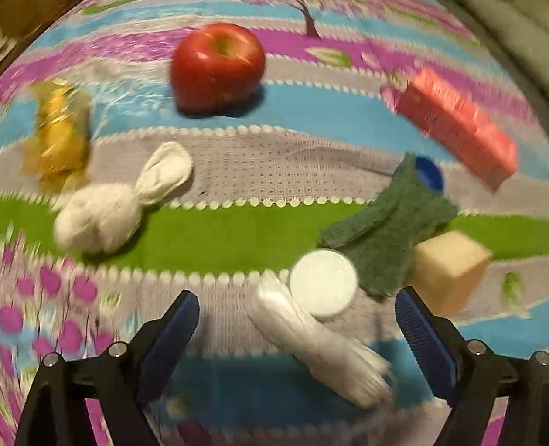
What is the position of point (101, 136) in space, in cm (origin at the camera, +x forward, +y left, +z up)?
(18.2, 14.7, 7.2)

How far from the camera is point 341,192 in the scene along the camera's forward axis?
177 mm

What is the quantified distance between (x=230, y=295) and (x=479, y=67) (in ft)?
1.751

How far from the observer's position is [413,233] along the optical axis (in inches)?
5.52

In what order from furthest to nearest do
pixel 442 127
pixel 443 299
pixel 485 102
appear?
pixel 485 102
pixel 442 127
pixel 443 299

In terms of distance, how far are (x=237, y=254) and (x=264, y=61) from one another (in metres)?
0.151

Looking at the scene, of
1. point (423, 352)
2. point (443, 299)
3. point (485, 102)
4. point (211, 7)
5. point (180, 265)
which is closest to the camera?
point (423, 352)

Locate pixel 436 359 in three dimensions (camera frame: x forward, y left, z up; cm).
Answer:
(6.4, -5.0, -4.3)

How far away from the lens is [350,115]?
0.213 m

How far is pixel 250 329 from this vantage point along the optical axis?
0.455ft

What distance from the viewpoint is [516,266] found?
0.538ft

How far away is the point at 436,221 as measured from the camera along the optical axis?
0.142 meters

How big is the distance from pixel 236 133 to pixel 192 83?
0.054 meters

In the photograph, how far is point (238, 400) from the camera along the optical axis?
12.1cm

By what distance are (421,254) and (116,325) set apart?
0.180m

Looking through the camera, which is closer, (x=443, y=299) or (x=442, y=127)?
(x=443, y=299)

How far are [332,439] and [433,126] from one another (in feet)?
0.870

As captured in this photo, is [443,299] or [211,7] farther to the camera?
[211,7]

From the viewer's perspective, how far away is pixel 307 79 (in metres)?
0.230

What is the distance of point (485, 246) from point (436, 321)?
150mm

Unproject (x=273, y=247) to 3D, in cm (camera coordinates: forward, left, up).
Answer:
(15.9, 0.1, -1.5)

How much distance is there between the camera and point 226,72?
0.174 metres
